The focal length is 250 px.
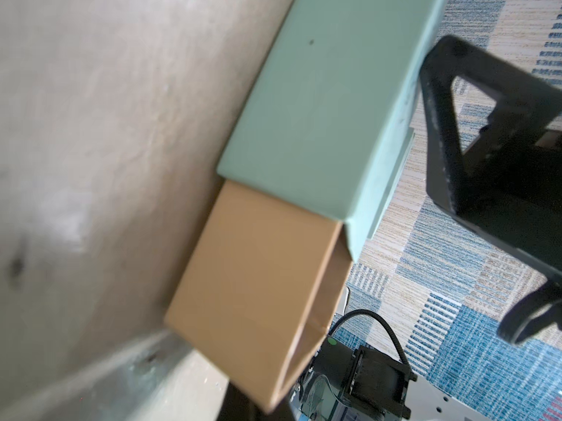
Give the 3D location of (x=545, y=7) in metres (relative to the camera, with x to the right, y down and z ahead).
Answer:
(0.473, -0.344, 0.485)

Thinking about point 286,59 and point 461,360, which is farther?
point 461,360

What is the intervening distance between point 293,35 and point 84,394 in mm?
93

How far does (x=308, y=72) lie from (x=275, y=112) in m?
0.012

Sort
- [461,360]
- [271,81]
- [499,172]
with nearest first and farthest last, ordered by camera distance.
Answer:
[271,81] < [499,172] < [461,360]

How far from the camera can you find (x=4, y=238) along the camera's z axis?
31mm

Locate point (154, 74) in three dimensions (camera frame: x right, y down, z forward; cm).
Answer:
(-2.2, -2.2, 3.9)

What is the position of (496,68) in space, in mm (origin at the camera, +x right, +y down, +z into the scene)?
(88, -55, 109)

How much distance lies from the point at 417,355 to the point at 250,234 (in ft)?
2.534

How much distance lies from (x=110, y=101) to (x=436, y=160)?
0.138 metres

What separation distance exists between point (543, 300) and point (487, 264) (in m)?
0.554

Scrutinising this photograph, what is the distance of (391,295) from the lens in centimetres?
67.5

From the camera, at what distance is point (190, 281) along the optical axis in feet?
0.185

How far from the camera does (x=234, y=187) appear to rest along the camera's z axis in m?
0.060

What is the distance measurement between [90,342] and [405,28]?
9.4 centimetres

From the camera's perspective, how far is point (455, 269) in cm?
60.5

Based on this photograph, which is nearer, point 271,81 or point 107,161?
point 107,161

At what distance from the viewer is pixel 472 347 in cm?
60.6

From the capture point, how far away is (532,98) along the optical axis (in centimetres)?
11.9

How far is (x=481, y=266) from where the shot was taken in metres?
0.579

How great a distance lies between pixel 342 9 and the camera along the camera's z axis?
6.2 cm

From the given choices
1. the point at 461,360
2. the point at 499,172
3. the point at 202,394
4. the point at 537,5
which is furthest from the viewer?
the point at 461,360
